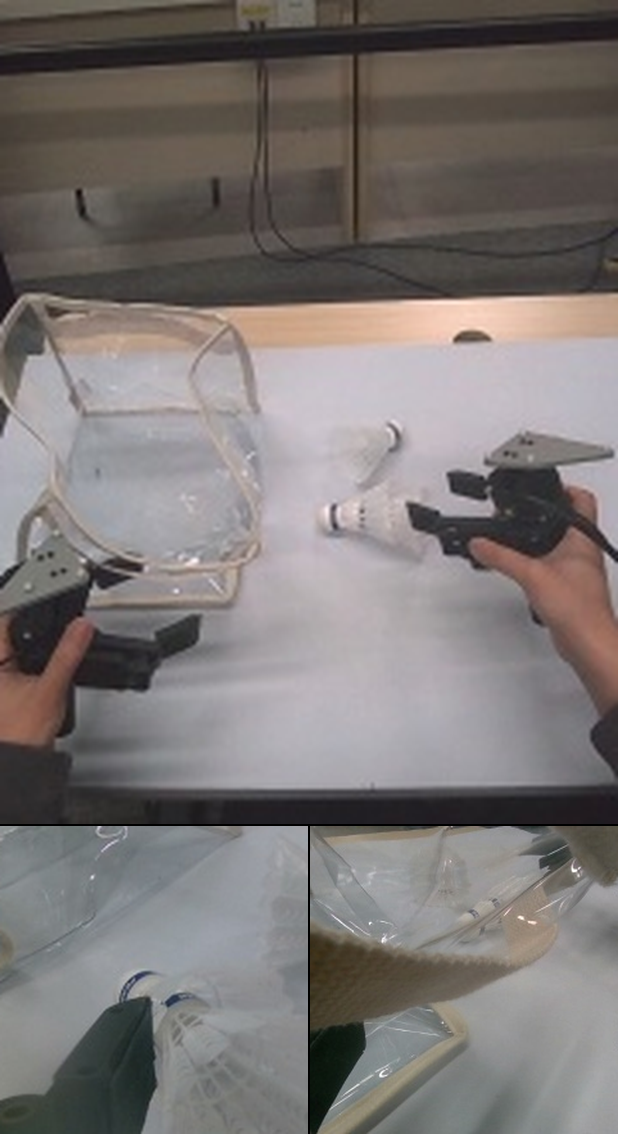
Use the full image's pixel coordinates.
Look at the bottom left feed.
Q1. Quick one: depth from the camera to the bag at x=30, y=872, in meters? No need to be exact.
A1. About 0.35 m from the camera.

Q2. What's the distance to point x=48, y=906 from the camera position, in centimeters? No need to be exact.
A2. Approximately 31 cm.

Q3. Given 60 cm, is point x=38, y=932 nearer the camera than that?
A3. Yes

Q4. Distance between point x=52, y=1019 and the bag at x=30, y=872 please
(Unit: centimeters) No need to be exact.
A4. approx 17 cm

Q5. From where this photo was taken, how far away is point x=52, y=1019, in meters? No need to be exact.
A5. I'd say 0.23 m.

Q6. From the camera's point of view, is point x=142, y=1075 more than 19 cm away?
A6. No

